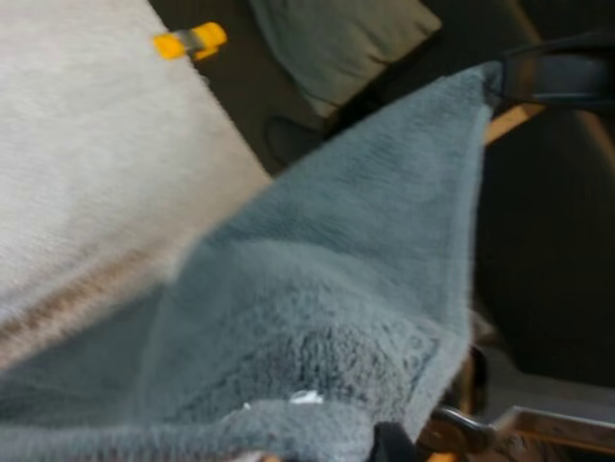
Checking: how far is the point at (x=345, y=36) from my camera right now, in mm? 908
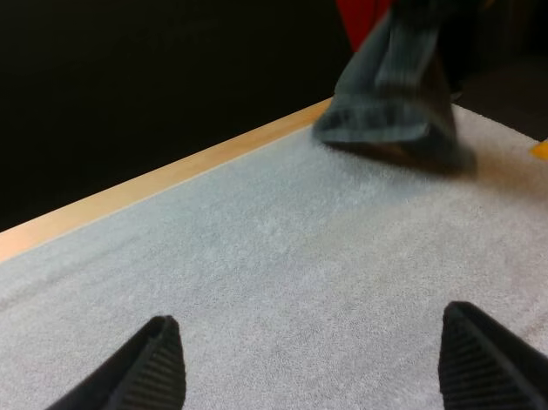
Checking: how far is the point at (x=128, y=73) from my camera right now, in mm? 864
